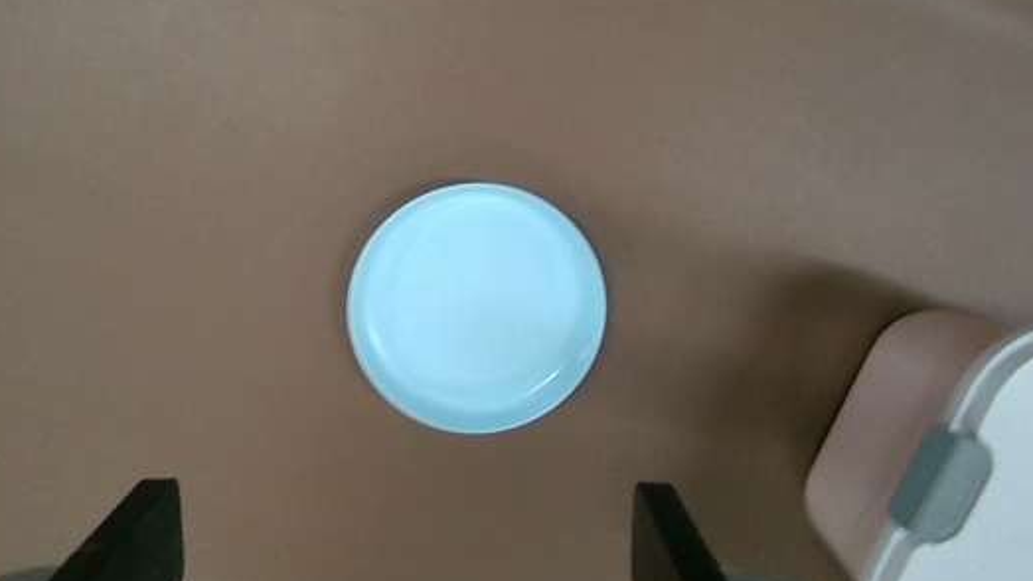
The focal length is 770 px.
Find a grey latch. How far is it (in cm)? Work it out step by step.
Pixel: (951, 469)
Edges: (913, 537), (968, 436)
Size in pixels = √((968 − 913)² + (537 − 436)²) = 115 px
Actual size ≈ 6.6 cm
Depth = focal length × actual size / size in pixels = 770 × 6.6 / 115 = 44.2 cm
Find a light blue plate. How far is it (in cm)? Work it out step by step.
Pixel: (476, 295)
Edges: (348, 308), (605, 308)
Size in pixels = 605 − 348 = 257 px
Actual size ≈ 18.8 cm
Depth = focal length × actual size / size in pixels = 770 × 18.8 / 257 = 56.3 cm
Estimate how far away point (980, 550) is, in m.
0.443
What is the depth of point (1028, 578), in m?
0.447
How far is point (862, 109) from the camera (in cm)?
55.7
